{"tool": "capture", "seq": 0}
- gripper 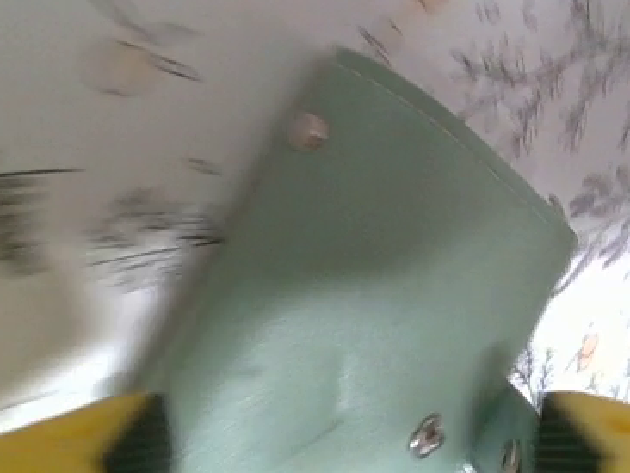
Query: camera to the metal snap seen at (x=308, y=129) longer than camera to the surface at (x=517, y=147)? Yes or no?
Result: no
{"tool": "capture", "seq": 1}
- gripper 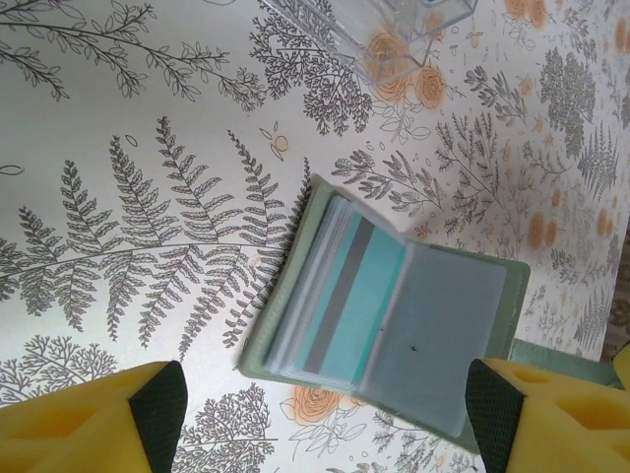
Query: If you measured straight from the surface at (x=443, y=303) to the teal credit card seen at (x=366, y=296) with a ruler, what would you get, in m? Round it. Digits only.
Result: 0.04
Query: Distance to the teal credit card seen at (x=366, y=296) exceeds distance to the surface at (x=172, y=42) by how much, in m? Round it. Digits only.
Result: 0.07
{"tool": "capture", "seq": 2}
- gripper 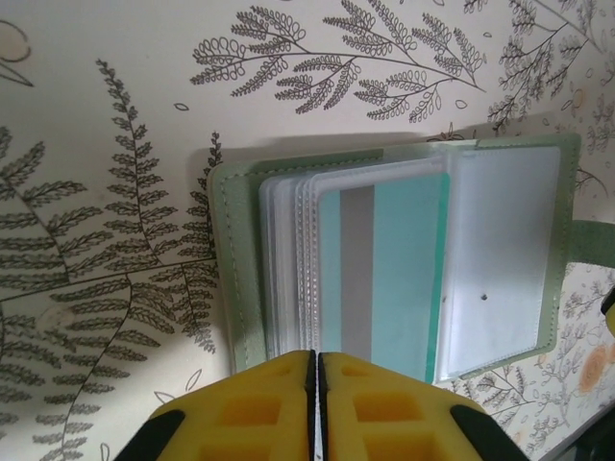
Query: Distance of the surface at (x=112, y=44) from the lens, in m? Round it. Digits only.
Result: 0.08
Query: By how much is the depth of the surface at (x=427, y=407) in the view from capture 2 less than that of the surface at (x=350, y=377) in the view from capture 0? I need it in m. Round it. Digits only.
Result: 0.07
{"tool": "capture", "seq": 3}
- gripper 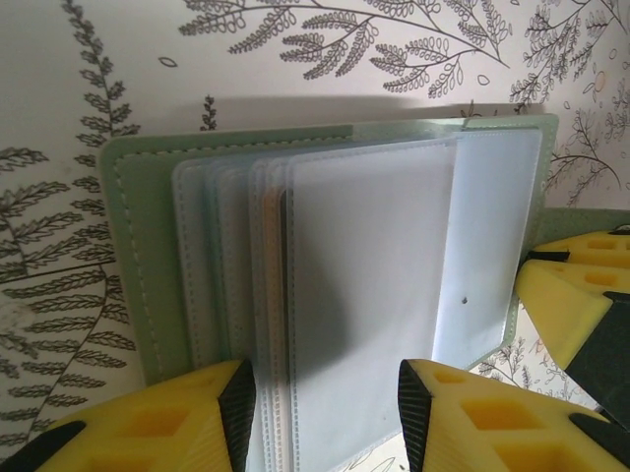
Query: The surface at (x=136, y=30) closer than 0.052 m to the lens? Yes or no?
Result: no
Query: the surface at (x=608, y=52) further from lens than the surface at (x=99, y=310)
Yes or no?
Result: yes
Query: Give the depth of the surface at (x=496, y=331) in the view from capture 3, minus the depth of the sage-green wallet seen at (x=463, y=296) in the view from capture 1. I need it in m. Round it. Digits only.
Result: -0.05
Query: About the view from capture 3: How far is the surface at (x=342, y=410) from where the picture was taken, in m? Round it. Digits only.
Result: 0.11
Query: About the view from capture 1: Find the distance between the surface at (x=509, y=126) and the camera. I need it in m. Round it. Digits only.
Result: 0.33
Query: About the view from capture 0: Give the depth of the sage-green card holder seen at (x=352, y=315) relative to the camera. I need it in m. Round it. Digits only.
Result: 0.12
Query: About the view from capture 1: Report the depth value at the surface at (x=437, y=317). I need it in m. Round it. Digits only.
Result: 0.22
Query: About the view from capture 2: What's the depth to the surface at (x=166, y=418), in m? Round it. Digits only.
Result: 0.06
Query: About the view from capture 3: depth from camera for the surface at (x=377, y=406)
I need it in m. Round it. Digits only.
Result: 0.12
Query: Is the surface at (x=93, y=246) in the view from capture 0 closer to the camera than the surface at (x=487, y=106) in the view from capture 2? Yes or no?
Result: yes
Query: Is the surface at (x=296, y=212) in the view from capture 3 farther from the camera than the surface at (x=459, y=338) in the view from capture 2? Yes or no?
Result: no
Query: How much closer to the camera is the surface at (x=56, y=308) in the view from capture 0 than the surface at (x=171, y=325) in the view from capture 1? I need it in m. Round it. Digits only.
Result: 0.06
